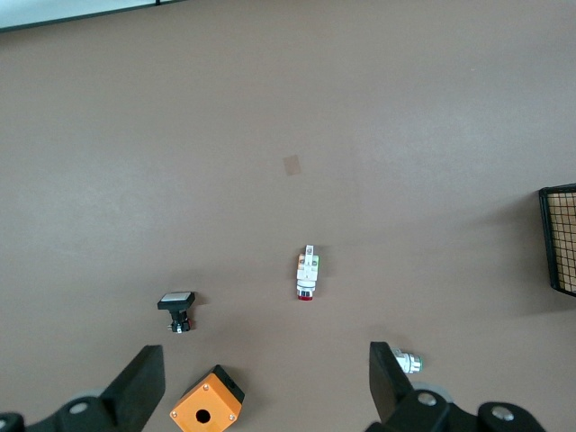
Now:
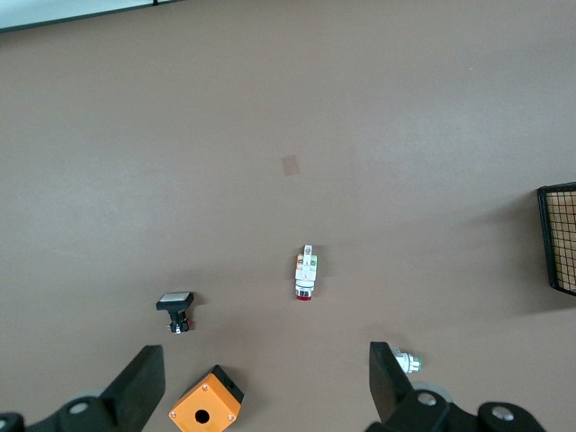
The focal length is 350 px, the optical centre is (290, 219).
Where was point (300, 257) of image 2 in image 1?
[301, 258]
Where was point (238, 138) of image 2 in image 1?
[239, 138]
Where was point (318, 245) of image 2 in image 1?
[319, 245]
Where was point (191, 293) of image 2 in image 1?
[192, 293]
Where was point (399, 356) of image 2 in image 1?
[400, 357]
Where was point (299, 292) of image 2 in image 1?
[300, 292]
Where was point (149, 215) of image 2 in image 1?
[151, 215]
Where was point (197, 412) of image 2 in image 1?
[198, 412]
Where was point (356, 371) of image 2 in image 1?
[357, 371]
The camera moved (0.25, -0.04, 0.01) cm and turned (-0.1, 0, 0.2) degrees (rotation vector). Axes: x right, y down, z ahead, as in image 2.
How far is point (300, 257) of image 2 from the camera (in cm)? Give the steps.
In image 1: (301, 258)
Lens distortion: small
With the camera's turn undone = (301, 258) rotated by (0.1, 0, -0.2) degrees = (301, 257)
Parallax in x = 301 - 300 = 1 px, too small to triangulate
Estimated depth ≈ 53.2 cm
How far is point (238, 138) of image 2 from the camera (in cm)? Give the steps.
In image 1: (239, 138)
Lens distortion: small
With the camera's turn undone = (239, 138) rotated by (0.1, 0, -0.2) degrees = (239, 138)
Parallax in x = 239 - 238 = 1 px, too small to triangulate
Estimated depth ≈ 54.6 cm
